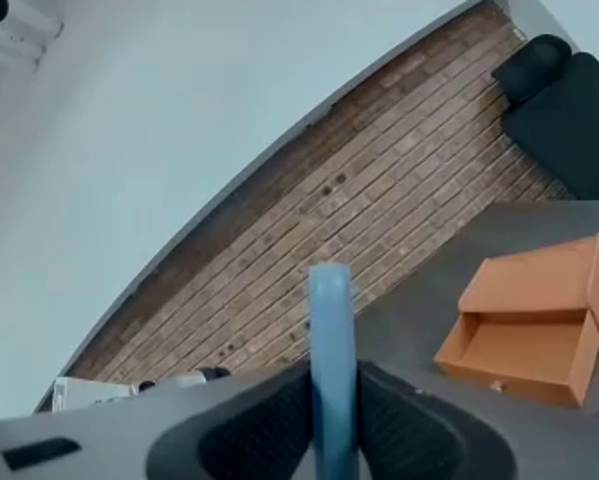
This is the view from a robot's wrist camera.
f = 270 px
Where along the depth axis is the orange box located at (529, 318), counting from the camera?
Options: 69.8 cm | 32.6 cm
32.6 cm
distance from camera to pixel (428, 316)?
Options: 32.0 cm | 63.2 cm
63.2 cm
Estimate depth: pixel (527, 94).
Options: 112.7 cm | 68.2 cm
68.2 cm
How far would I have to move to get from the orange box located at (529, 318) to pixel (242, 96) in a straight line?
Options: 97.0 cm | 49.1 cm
97.0 cm
